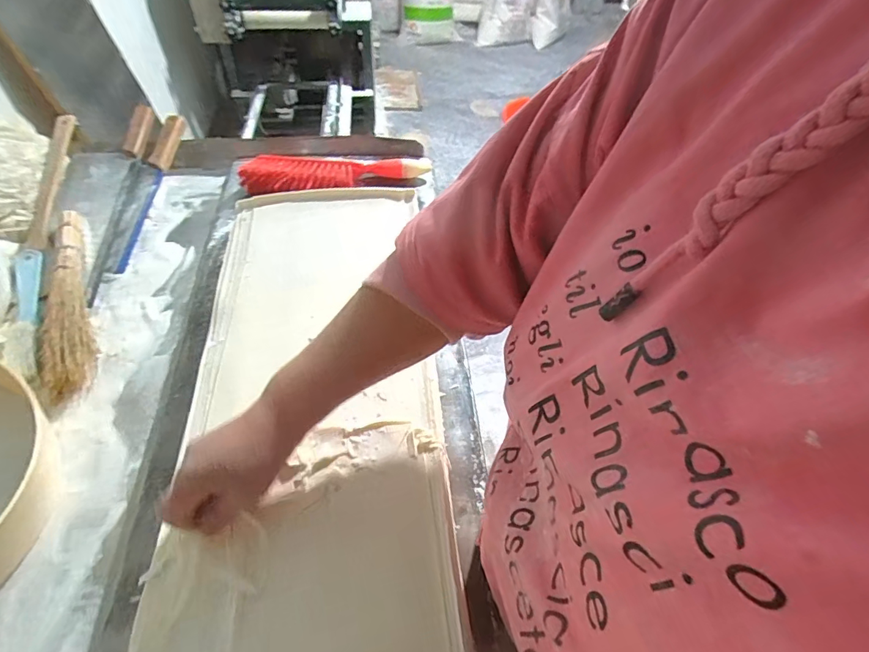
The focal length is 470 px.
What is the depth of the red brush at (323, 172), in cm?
80.4
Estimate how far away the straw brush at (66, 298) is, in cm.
63.3
